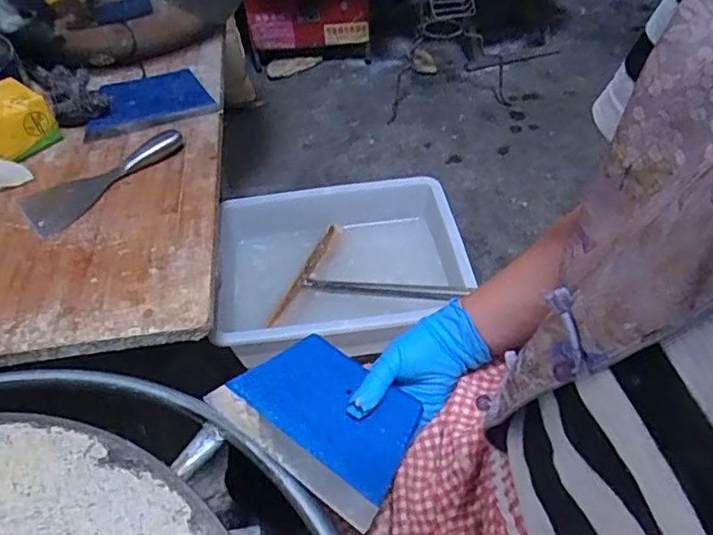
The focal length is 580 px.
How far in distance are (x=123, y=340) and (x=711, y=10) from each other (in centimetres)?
54.6

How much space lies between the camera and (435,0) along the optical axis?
152.9 cm

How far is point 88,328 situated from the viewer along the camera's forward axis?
0.591 m

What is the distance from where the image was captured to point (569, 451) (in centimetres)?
30.0

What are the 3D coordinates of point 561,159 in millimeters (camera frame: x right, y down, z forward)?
(556, -294, 1580)

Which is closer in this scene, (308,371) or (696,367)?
(696,367)

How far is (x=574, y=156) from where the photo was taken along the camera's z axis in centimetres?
158.1

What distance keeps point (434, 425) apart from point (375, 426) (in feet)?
0.211

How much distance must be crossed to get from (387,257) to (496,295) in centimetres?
40.3

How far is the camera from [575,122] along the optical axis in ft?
5.461

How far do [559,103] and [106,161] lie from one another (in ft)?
4.518

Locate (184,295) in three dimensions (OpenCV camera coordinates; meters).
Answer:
(-0.183, 0.030, 0.614)

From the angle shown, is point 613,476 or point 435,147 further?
point 435,147

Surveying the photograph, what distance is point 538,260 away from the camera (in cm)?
50.6

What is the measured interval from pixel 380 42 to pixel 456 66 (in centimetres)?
28.4

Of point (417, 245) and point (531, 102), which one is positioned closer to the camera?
point (417, 245)

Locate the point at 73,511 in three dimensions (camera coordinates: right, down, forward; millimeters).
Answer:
(-220, 190, 447)

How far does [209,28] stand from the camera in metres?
1.106

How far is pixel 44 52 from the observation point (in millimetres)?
1004

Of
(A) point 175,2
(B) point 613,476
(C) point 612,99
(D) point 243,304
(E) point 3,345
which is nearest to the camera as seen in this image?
(B) point 613,476

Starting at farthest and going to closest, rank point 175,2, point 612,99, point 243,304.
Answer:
point 175,2 > point 243,304 > point 612,99

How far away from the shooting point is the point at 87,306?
612mm

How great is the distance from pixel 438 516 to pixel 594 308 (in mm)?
306
